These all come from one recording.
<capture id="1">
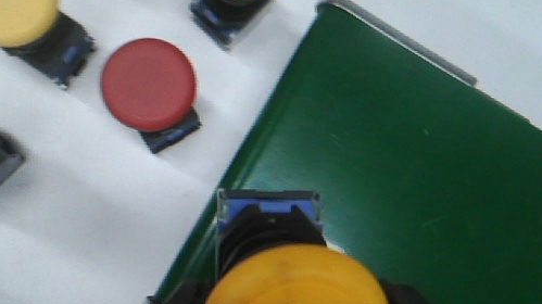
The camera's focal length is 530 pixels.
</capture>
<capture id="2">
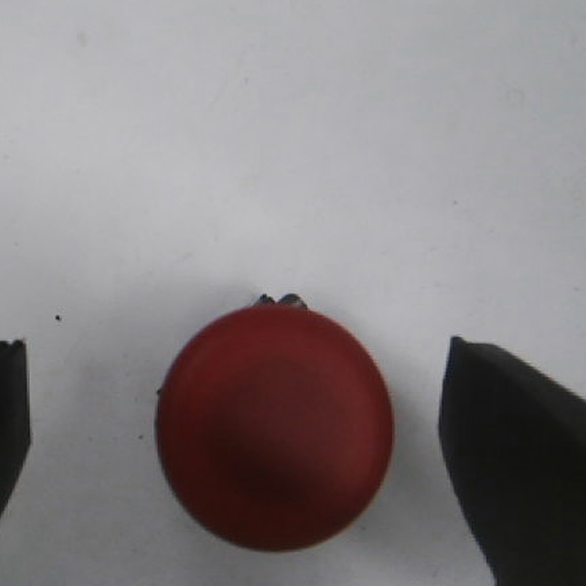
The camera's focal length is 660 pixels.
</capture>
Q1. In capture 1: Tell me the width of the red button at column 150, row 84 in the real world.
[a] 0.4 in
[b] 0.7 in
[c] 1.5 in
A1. c

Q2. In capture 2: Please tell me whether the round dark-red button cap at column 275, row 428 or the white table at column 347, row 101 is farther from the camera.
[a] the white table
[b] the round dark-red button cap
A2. a

